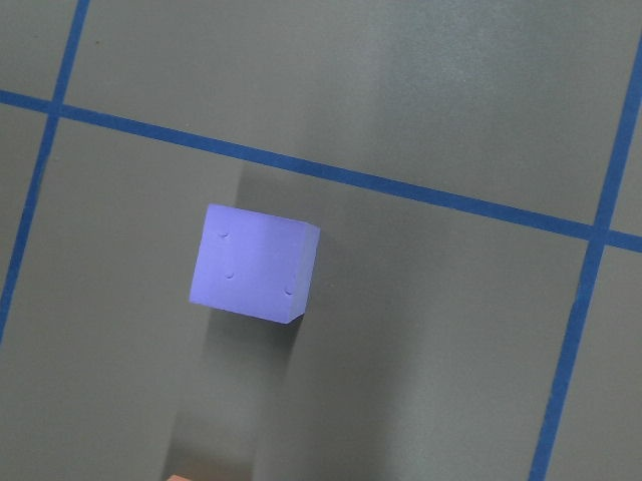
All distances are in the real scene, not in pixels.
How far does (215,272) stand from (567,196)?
23.1cm

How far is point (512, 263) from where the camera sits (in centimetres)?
30.8

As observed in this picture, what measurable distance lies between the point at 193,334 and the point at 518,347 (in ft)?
0.738

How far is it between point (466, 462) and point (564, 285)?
134 mm

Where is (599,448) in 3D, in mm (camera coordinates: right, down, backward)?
(179, 135, -296)

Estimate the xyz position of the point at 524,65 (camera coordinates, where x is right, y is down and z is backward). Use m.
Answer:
(0.136, -0.117, -0.311)

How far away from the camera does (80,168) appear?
1.158ft

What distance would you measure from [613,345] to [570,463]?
0.082 metres

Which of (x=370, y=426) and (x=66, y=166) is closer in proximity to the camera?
(x=370, y=426)

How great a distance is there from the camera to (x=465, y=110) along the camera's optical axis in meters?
0.315

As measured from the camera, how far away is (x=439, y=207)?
31.5cm

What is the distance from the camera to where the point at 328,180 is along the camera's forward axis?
326 millimetres

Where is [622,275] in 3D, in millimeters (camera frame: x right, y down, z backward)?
(195, 24, -298)

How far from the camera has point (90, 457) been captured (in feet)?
1.128

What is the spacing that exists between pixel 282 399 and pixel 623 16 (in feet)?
1.133

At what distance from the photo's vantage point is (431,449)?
0.311 metres

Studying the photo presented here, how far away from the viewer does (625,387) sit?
0.296 metres

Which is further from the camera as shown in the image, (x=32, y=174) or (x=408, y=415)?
(x=32, y=174)

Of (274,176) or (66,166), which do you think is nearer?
(274,176)

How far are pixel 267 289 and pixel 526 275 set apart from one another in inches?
6.74

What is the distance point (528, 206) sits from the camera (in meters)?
0.307
